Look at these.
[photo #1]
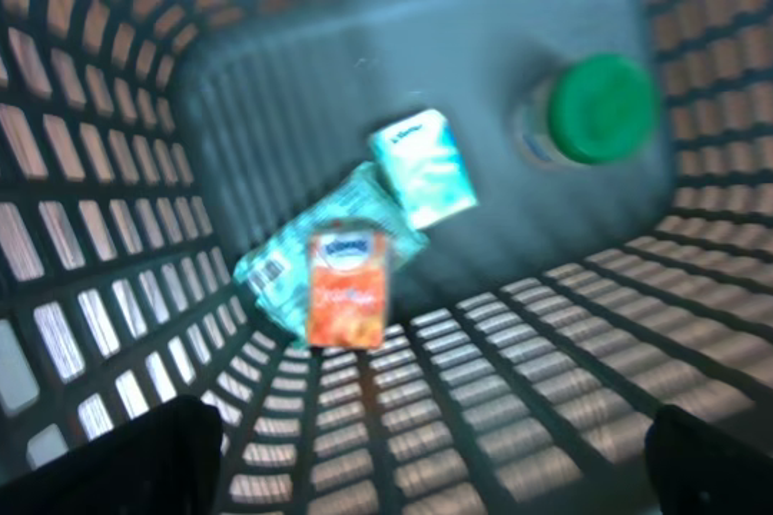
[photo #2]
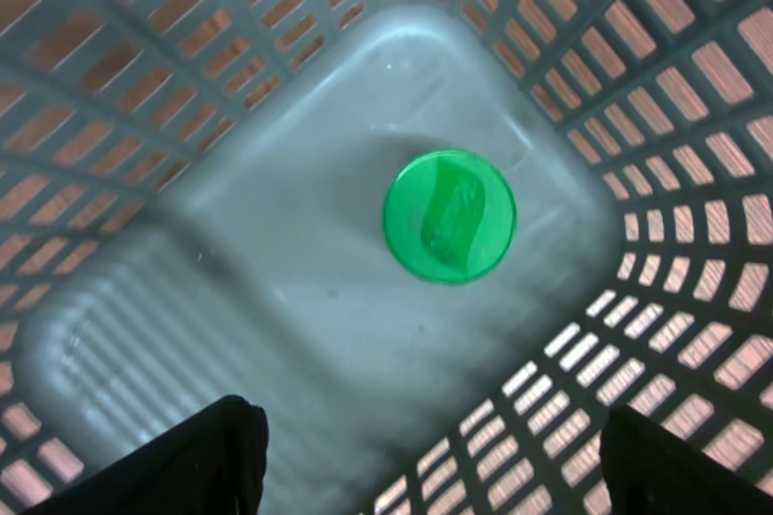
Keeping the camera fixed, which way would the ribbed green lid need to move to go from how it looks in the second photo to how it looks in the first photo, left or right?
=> right
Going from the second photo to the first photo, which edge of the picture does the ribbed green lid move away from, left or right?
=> left
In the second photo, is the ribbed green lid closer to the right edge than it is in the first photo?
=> no
